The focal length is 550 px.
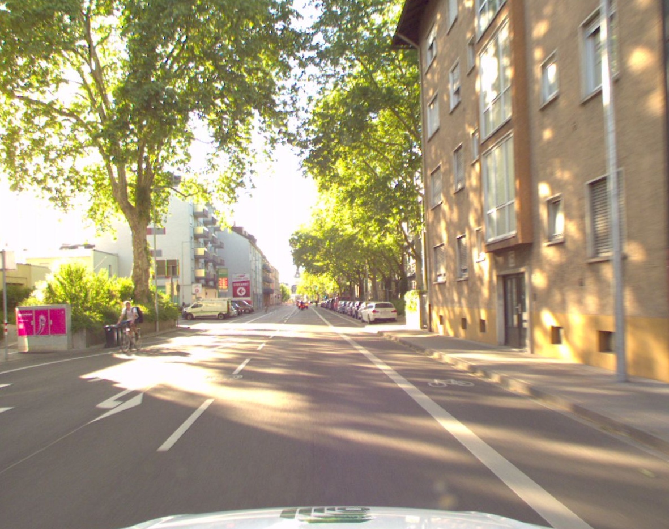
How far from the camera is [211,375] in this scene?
437 inches

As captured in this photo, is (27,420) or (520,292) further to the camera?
(520,292)

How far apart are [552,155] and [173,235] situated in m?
63.3

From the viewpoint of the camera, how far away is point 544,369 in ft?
32.1

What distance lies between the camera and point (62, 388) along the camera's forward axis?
10144 millimetres

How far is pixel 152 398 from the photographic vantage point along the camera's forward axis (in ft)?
27.4

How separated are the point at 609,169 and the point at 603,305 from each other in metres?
2.68

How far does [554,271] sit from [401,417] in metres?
6.61

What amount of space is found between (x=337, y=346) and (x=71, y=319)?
12046mm

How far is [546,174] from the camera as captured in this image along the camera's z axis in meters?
12.2

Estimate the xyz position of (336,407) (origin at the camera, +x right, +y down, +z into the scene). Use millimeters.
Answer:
(27, 1996, 7598)

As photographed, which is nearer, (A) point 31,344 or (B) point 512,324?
(B) point 512,324

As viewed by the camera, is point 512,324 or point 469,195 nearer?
point 512,324

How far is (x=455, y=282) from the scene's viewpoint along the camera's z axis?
19368 mm

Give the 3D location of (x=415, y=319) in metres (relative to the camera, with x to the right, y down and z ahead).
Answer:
(3.85, 2.64, 26.28)

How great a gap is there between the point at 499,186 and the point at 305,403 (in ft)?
29.6

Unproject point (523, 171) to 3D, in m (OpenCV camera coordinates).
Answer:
(4.39, -2.10, 13.09)

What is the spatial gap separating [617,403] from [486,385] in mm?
2637

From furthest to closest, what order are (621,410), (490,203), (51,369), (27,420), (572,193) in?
1. (490,203)
2. (51,369)
3. (572,193)
4. (27,420)
5. (621,410)

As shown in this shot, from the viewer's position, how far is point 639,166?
897 cm

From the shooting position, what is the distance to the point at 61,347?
21698mm

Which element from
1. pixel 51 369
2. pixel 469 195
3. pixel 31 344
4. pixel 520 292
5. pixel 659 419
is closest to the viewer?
pixel 659 419

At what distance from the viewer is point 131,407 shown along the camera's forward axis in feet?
25.8
